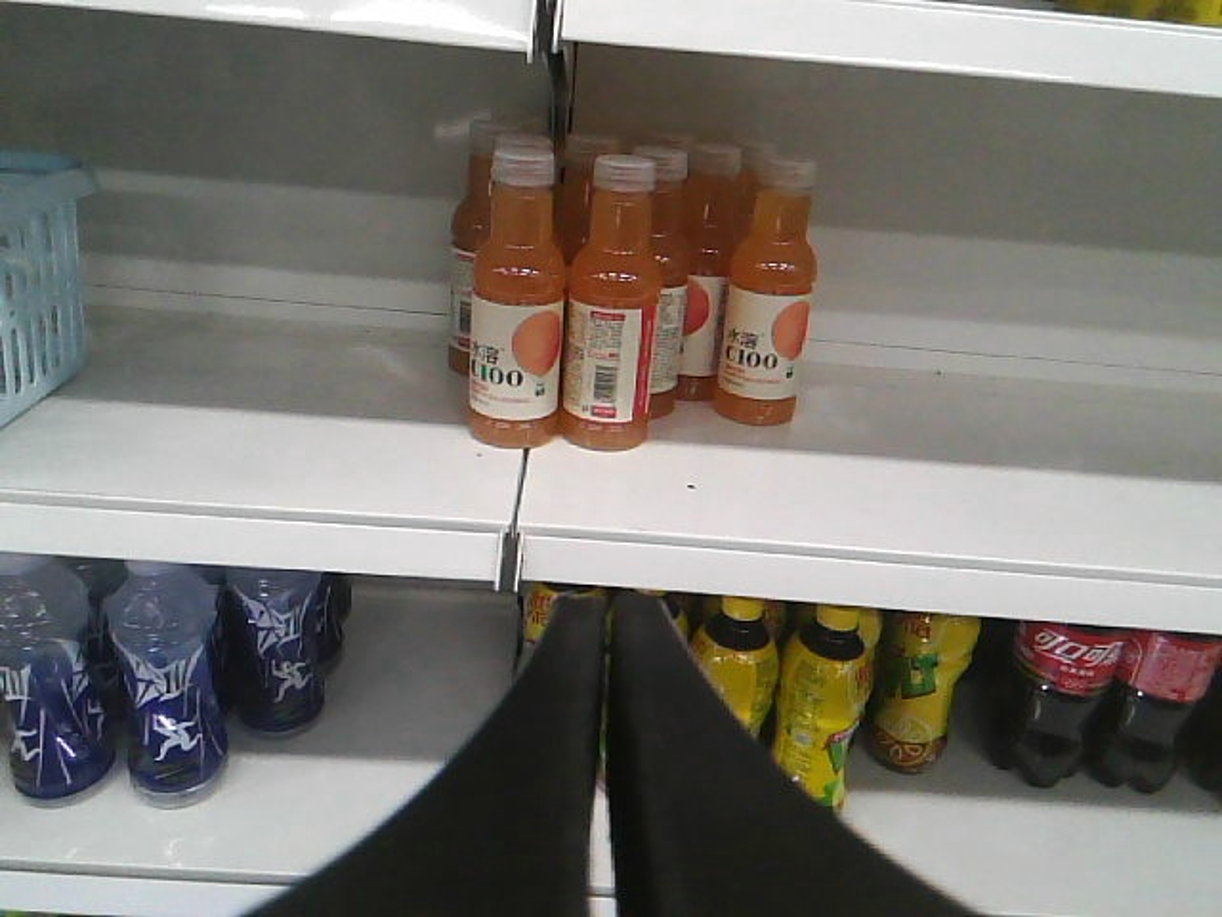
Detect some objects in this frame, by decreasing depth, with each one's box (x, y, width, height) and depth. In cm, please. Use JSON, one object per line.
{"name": "cola bottle", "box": [991, 621, 134, 166], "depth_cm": 76.2}
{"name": "cola bottle", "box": [1088, 630, 134, 163], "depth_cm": 75.9}
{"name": "yellow bottle", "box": [869, 613, 111, 161], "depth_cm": 75.9}
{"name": "dark blue bottle", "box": [227, 569, 98, 165], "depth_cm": 75.3}
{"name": "orange juice bottle", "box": [735, 139, 40, 104], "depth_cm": 72.1}
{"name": "orange juice bottle", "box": [449, 120, 101, 254], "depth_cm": 72.1}
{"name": "orange juice bottle", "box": [678, 143, 63, 258], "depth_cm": 71.0}
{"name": "dark blue bottle", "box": [0, 554, 115, 246], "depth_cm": 69.4}
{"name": "orange juice bottle", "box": [714, 157, 103, 269], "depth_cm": 68.5}
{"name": "yellow bottle", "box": [773, 606, 92, 204], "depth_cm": 68.2}
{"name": "yellow bottle", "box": [691, 596, 88, 140], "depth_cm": 67.9}
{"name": "dark blue bottle", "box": [103, 562, 124, 244], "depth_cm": 66.4}
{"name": "orange juice bottle", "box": [556, 134, 63, 130], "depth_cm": 66.3}
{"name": "orange juice bottle", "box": [634, 145, 57, 273], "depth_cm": 66.1}
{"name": "orange juice bottle", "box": [561, 155, 102, 296], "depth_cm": 61.9}
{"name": "orange juice bottle", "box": [468, 147, 97, 300], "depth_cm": 61.2}

